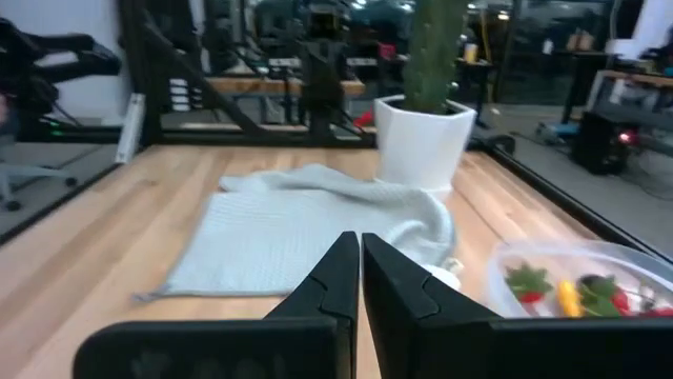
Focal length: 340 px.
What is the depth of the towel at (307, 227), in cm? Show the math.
Real size: about 31.7 cm
Endpoints: (188, 245), (445, 208)
Size in pixels = sqrt((445 - 188)^2 + (245 - 208)^2) = 260 px
Distance from the camera = focal length * real size / size in pixels = 340 * 31.7 / 260 = 41.5 cm
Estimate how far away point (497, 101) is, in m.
4.717
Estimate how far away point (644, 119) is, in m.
2.800
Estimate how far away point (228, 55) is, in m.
2.111
